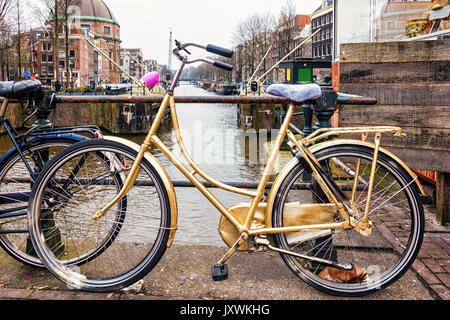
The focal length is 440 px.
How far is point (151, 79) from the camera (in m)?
2.33
